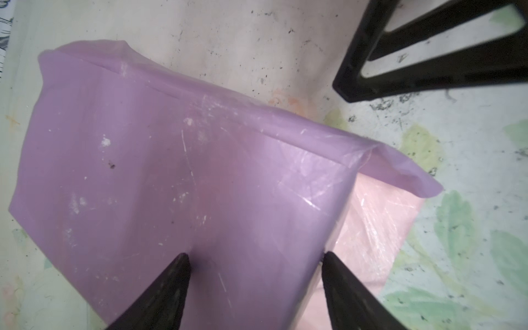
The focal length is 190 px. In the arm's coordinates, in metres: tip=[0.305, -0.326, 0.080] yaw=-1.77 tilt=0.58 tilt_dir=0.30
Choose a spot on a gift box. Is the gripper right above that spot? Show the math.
Gift box: at (176, 176)
Going straight down, the gripper lands at: (255, 266)
Error right in the picture ~ -0.042 m
Error up in the picture ~ 0.042 m
Picture right, in the arm's axes = (cos(yaw), sin(yaw)) = (cos(-1.77), sin(-1.77)) = (-0.198, -0.980)
Picture up, in the arm's axes = (-sin(yaw), cos(yaw)) = (0.980, -0.198)
Move = error right * picture right + error up * picture up = -0.042 * (-0.198, -0.980) + 0.042 * (0.980, -0.198) = (0.049, 0.033) m
New position = tip + move = (0.305, -0.326) + (0.049, 0.033) = (0.354, -0.293) m
Distance to move = sqrt(0.049**2 + 0.033**2) = 0.059 m
Lined up (within 0.02 m)? 0.059 >= 0.02, so no
